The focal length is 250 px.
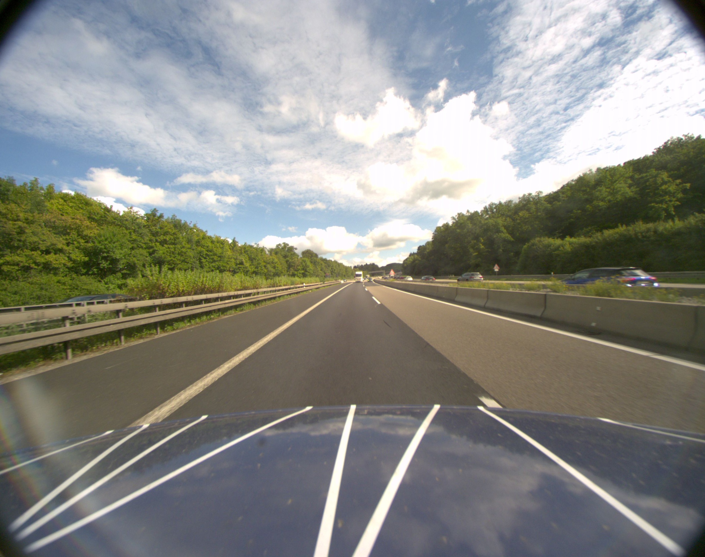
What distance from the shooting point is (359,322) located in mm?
9504

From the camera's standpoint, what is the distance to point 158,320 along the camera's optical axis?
8225 millimetres

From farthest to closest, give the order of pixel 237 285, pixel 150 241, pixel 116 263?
1. pixel 150 241
2. pixel 116 263
3. pixel 237 285

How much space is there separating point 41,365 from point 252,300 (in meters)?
10.4

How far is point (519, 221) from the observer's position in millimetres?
78713

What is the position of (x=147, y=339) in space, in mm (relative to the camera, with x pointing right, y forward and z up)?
(-6904, 8293, -1937)

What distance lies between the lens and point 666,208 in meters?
58.1

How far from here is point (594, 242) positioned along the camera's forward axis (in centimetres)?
3756

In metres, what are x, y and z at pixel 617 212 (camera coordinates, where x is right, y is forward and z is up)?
(73.82, 69.38, 19.19)

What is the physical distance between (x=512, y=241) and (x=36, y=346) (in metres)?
95.3

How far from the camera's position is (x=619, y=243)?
33.4m

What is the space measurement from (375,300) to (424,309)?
6.46 m

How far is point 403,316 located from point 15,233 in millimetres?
27689

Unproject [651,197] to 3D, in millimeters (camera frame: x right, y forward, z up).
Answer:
(76640, 63728, 21639)

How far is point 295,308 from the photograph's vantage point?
14.9 meters

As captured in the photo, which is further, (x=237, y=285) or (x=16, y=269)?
(x=16, y=269)

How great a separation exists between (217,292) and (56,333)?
22.0 ft

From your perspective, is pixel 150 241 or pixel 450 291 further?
pixel 150 241

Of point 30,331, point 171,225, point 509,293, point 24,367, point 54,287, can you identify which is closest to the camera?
point 24,367

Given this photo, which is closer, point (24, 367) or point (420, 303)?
point (24, 367)

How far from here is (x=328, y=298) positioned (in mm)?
21725

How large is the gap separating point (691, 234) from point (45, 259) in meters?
61.9

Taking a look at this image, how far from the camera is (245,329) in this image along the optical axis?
894cm
